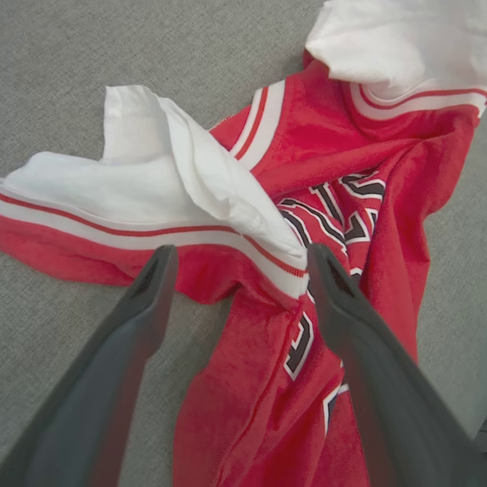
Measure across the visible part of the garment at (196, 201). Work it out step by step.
Real span ≈ 23.5 cm
Edge pixels: (34, 155), (427, 268)
Span in the image = √((427 - 34)² + (268 - 155)²) = 409 px
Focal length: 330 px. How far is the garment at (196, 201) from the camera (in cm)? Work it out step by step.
Depth = focal length · real span / span in the image = 330 · 23.5 / 409 = 19.0 cm
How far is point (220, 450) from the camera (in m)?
0.141
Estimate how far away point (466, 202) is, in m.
0.265
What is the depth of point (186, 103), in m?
0.208
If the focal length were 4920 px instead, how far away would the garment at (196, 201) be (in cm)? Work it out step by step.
Depth = focal length · real span / span in the image = 4920 · 23.5 / 409 = 282.7 cm
